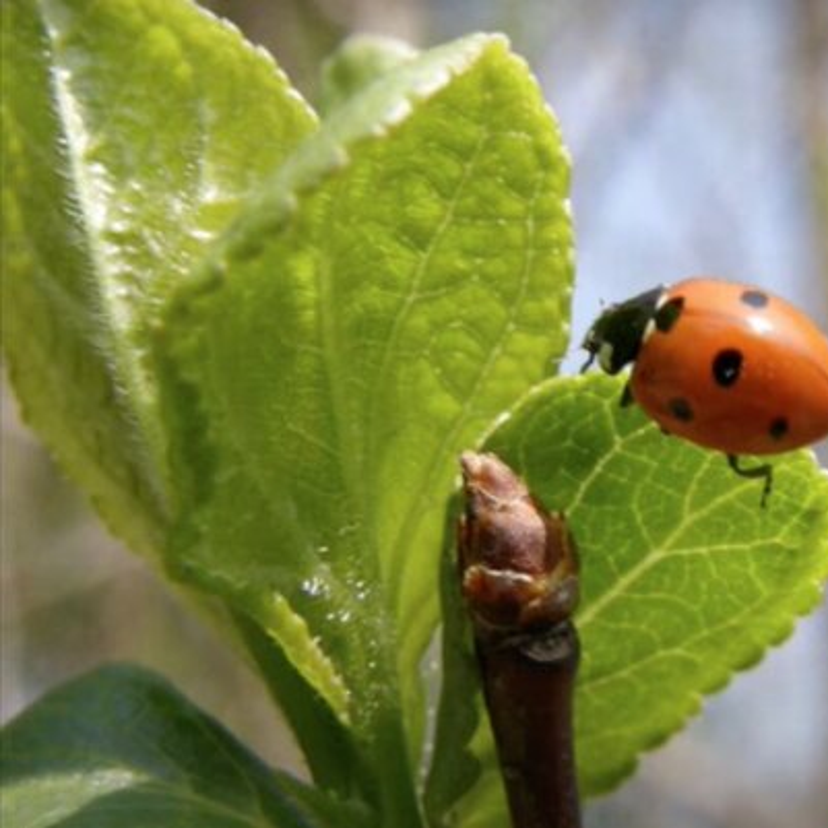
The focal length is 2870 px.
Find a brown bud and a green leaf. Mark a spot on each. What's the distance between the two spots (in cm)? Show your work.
Brown bud: pixel (513, 552), depth ≈ 7.6 cm
Green leaf: pixel (366, 376), depth ≈ 8.0 cm
Difference in the image plane ≈ 0.6 cm
Depth difference = 8.0 − 7.6 = 0.4 cm
Straight-line distance = √(difference in the image plane² + depth difference²) = √(0.6² + 0.4²) = 0.7 cm
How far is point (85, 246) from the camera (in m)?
0.081
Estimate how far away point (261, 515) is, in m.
0.078
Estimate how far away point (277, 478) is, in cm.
7.8
